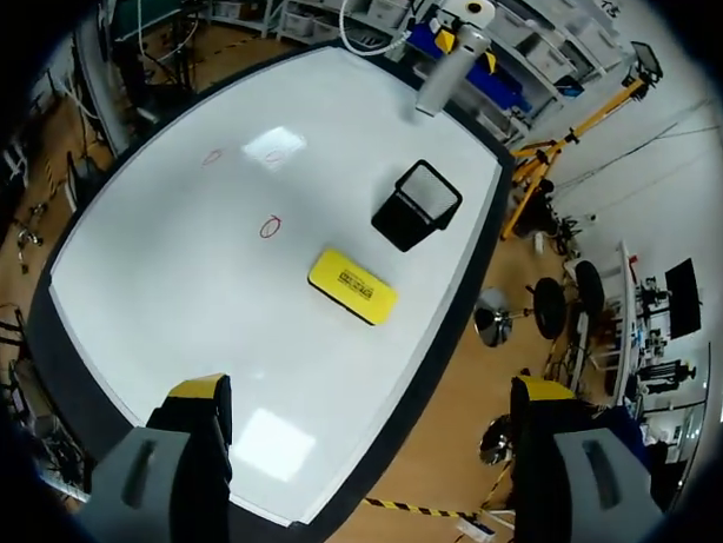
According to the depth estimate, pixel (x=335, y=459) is 25.6 centimetres from the camera.
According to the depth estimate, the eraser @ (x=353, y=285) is 30.1 centimetres from the camera.
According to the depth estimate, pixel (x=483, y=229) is 44.4 centimetres from the camera.
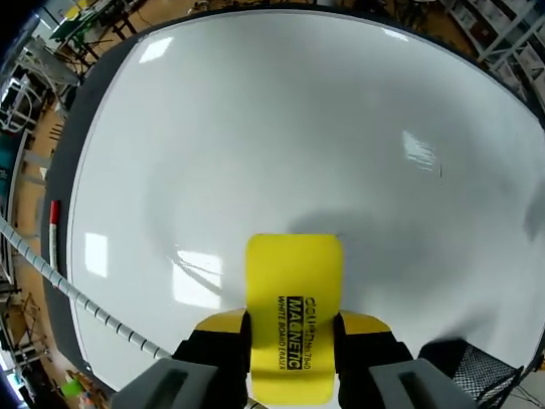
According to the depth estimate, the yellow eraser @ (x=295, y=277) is 9.2 centimetres from the camera.
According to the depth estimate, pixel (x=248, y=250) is 9.7 centimetres from the camera.
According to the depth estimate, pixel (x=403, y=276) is 14.8 centimetres from the camera.
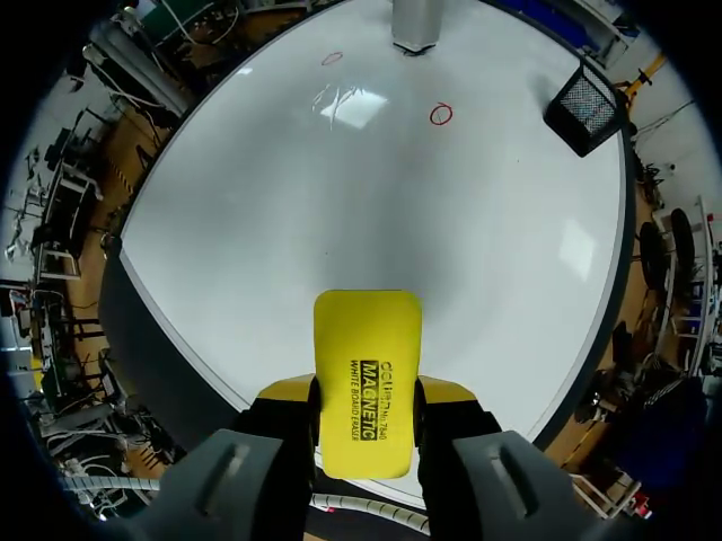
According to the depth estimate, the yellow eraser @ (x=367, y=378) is 9.4 centimetres from the camera.
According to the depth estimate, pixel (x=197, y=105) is 21.4 centimetres from the camera.
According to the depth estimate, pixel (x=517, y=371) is 17.0 centimetres from the camera.
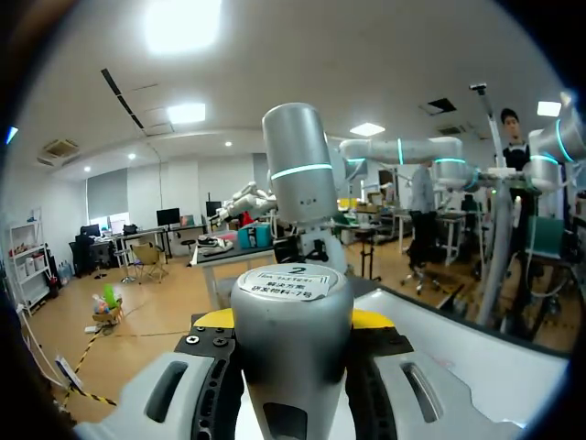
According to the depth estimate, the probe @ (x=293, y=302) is 6.1 centimetres from the camera.
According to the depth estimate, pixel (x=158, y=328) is 140.6 centimetres from the camera.
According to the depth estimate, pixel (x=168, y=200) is 409.6 centimetres from the camera.
